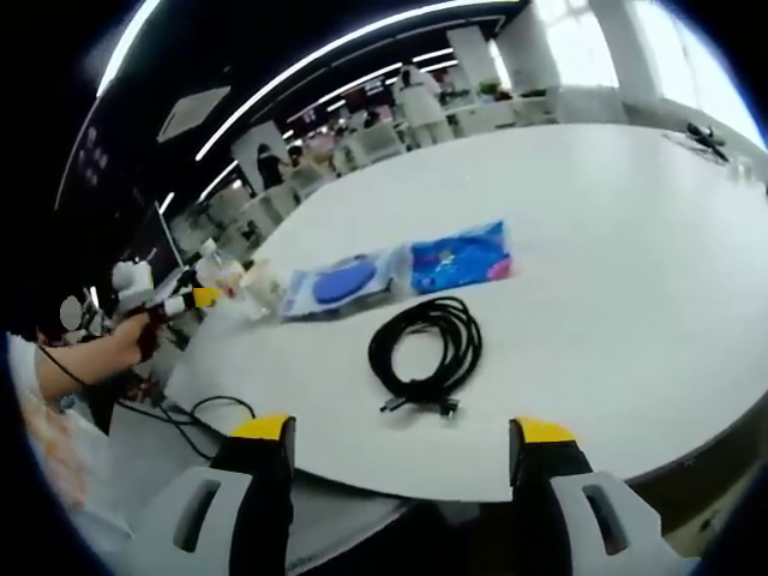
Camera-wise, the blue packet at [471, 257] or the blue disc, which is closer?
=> blue packet
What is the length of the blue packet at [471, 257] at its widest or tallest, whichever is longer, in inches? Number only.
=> 4.8
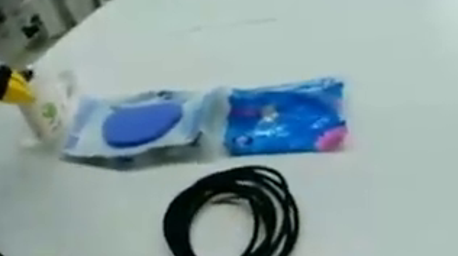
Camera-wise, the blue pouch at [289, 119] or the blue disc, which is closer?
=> blue pouch
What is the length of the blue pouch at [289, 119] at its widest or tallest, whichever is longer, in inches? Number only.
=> 4.8
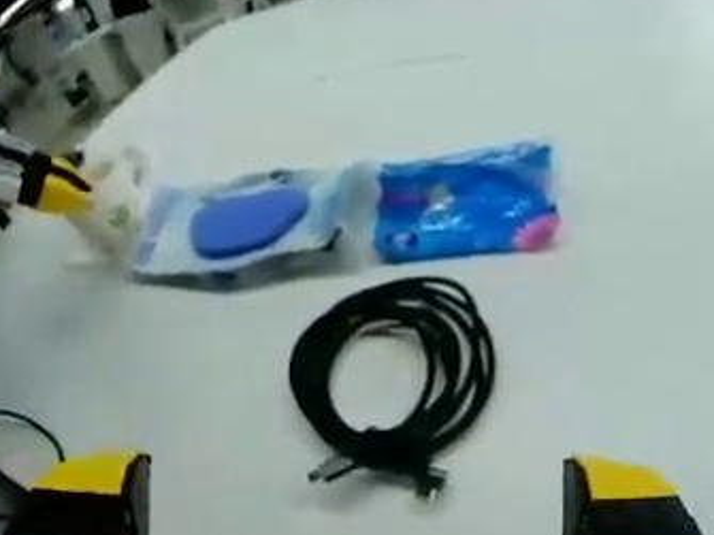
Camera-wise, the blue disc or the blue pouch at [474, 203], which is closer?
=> blue pouch
